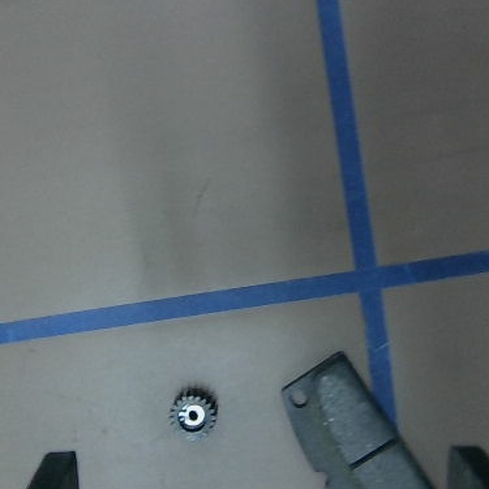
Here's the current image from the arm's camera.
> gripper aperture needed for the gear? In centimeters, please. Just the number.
2.2
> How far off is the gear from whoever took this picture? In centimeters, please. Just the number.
28.6
